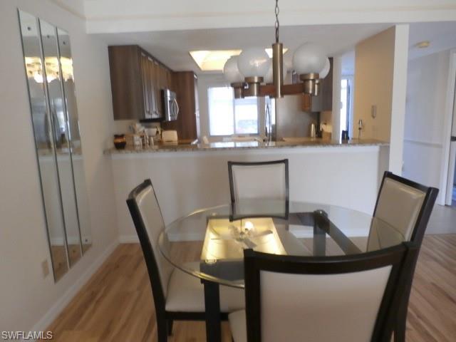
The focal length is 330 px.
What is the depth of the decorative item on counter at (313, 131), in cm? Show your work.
Edges: (313, 123), (313, 138)
Actual size ≈ 18.7 cm
Size in pixels = 138 − 123 = 15 px
Depth = focal length × actual size / size in pixels = 330 × 18.7 / 15 = 411.4 cm
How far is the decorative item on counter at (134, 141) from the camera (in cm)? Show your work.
Edges: (126, 140), (141, 140)
Actual size ≈ 17.5 cm
Size in pixels = 141 − 126 = 15 px
Depth = focal length × actual size / size in pixels = 330 × 17.5 / 15 = 385.0 cm
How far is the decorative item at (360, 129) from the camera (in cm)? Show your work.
Edges: (360, 119), (360, 139)
Actual size ≈ 23.3 cm
Size in pixels = 139 − 119 = 20 px
Depth = focal length × actual size / size in pixels = 330 × 23.3 / 20 = 384.4 cm
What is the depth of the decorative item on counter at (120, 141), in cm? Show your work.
Edges: (119, 134), (119, 149)
Actual size ≈ 16.8 cm
Size in pixels = 149 − 134 = 15 px
Depth = focal length × actual size / size in pixels = 330 × 16.8 / 15 = 369.6 cm
